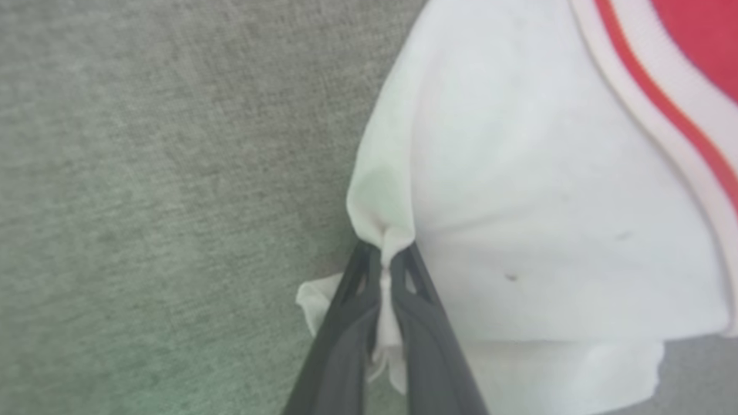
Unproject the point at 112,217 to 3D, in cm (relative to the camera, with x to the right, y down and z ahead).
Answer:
(-5.2, 0.2, 8.0)

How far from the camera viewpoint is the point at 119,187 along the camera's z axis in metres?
0.079

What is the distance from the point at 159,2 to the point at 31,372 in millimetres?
85

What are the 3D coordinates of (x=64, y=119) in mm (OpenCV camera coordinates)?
(-58, -17, 75)

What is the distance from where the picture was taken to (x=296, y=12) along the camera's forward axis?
7.5cm

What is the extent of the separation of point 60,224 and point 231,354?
45 mm

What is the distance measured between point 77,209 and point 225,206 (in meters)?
0.029

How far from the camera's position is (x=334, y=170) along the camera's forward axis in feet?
0.271

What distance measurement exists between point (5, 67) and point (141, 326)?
0.057 m

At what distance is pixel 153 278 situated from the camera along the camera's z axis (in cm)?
8.4

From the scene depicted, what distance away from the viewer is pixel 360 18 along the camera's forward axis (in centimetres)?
7.6

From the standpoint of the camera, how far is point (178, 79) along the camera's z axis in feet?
0.248

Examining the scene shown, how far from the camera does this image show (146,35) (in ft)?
0.240

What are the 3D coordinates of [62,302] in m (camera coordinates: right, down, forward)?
(-0.065, 0.020, 0.083)

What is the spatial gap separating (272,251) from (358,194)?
0.023 meters

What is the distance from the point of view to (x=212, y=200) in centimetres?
8.1

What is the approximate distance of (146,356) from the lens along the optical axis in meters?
0.089

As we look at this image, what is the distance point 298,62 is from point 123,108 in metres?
0.035
